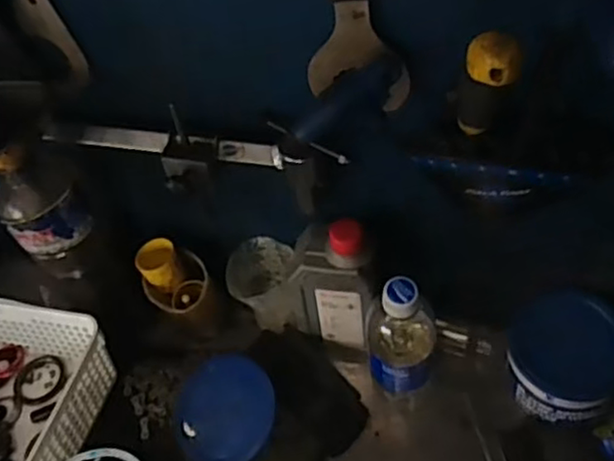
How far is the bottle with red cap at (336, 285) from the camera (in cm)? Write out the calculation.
Edges: (344, 219), (344, 347)
True span ~ 12.2 cm
Apparent span = 347 - 219 = 128 px
Focal length ~ 660 px
Depth = focal length * true span / apparent span = 660 * 12.2 / 128 = 62.9 cm
